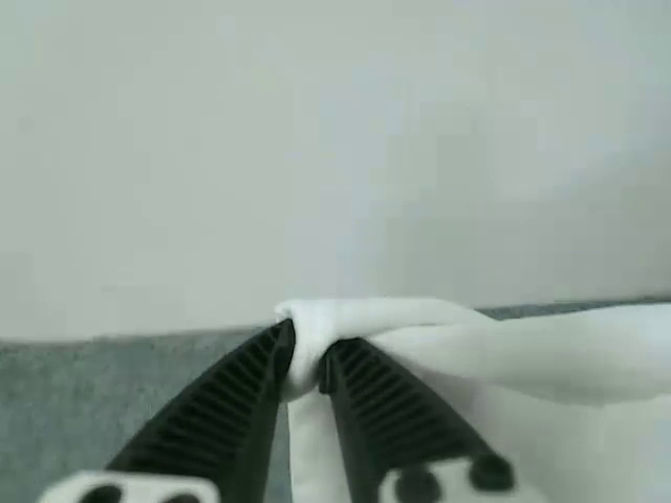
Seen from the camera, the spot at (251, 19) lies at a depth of 271 mm.
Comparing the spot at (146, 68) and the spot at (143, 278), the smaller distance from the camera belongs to the spot at (146, 68).
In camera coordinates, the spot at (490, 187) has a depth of 353 mm.
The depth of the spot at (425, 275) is 411 mm.
